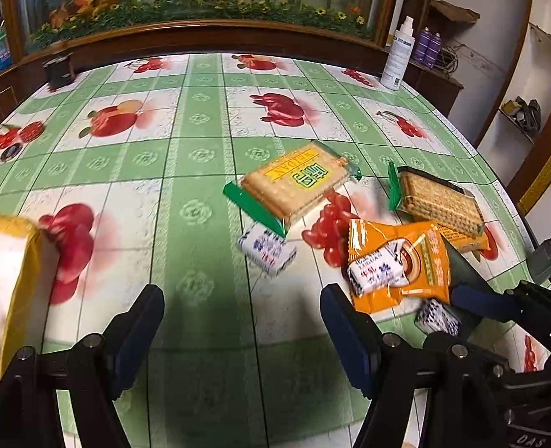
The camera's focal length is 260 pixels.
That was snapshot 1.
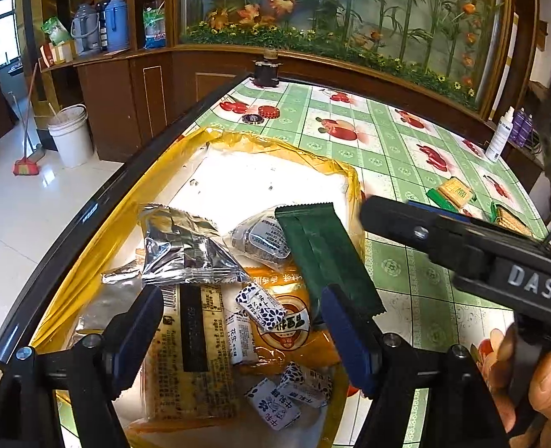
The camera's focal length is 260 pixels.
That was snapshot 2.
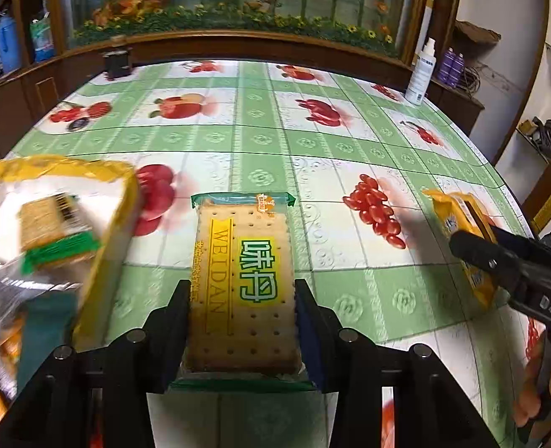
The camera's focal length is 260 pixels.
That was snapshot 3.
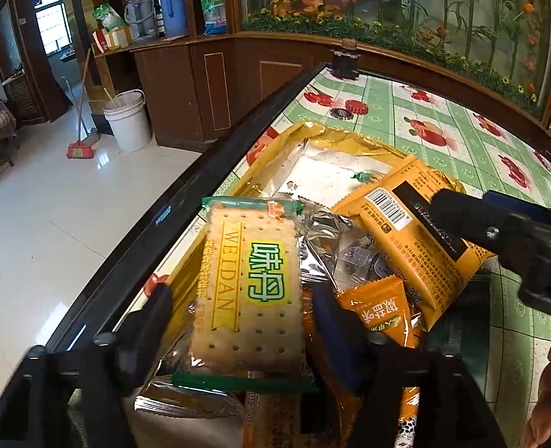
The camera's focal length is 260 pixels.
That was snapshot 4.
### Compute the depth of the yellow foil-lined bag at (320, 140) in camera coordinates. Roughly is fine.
10 inches

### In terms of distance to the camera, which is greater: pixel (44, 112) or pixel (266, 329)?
pixel (44, 112)

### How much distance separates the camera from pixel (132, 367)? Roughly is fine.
2 inches

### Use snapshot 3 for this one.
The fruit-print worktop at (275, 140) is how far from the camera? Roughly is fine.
11 inches

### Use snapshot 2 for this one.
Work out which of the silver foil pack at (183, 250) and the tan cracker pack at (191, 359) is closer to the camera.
the tan cracker pack

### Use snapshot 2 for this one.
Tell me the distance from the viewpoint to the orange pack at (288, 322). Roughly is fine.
7 inches

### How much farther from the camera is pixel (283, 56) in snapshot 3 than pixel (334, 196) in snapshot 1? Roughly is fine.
32 inches

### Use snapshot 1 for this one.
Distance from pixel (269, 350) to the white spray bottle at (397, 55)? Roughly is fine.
22 inches

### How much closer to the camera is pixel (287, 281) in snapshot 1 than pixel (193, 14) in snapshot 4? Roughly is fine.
34 inches

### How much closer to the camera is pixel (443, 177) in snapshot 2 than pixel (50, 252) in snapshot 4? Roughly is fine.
25 inches

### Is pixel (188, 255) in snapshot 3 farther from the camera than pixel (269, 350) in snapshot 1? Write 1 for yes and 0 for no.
1

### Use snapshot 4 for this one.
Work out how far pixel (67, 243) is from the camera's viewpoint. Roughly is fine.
42 inches

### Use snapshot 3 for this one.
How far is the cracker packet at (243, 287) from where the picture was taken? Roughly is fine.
4 inches

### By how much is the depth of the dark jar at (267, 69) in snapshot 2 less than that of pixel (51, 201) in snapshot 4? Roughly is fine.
29 inches

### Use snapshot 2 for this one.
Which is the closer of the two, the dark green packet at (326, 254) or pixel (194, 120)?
the dark green packet at (326, 254)

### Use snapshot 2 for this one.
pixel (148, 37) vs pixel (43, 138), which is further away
pixel (43, 138)

